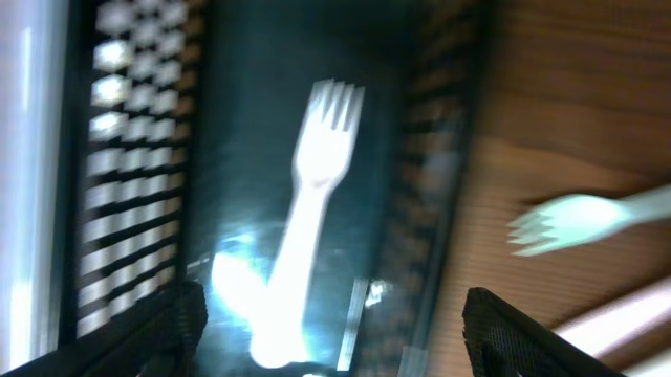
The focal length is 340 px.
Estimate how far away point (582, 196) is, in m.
0.18
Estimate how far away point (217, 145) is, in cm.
18.0
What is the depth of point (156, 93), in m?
0.14
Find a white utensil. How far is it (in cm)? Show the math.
Position in the image: (577, 219)
Edge pixels: (585, 195), (596, 239)
Span in the image = sqrt((596 - 585)**2 + (239 - 195)**2) = 45 px
Actual span ~ 2.6 cm
Distance = focal length * actual span / span in the image = 340 * 2.6 / 45 = 19.6 cm
